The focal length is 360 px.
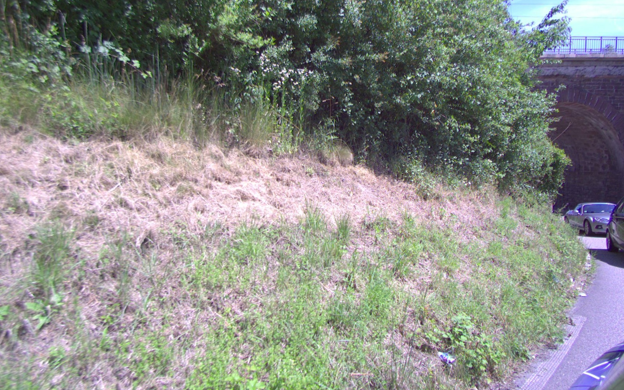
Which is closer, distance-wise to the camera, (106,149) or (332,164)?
(106,149)

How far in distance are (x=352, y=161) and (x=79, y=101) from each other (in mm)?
3807

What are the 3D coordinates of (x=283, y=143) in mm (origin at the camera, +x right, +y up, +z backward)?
(-383, 663, -4815)

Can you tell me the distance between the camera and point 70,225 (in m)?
2.38

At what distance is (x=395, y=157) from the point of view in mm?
7041

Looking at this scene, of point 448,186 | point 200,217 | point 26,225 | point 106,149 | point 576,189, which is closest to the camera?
point 26,225

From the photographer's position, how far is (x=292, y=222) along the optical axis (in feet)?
11.2

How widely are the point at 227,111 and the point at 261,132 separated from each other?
52cm

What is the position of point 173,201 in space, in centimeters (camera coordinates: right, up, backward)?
(-116, -5, -300)

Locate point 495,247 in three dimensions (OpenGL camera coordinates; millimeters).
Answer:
(2738, -756, -5473)

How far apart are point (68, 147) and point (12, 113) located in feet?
1.59

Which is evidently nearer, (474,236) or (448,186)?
(474,236)

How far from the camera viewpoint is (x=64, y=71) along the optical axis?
325cm

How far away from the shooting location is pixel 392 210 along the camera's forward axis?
16.4 ft

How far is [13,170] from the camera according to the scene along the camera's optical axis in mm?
2488

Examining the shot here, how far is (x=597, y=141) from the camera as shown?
83.5ft

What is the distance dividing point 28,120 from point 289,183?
2.53 m

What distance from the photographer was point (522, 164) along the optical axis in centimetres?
1035

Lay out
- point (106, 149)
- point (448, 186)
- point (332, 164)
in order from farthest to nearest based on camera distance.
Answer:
point (448, 186), point (332, 164), point (106, 149)

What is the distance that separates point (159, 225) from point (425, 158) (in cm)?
646

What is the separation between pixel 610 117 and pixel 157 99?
91.2 feet

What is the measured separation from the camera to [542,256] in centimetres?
588

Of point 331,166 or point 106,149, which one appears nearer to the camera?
point 106,149
